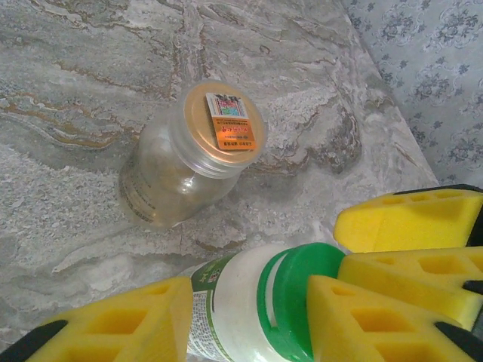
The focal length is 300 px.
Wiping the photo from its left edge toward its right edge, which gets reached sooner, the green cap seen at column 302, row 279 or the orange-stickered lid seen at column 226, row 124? the orange-stickered lid
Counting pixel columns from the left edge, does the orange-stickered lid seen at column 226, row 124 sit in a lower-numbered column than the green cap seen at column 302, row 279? yes
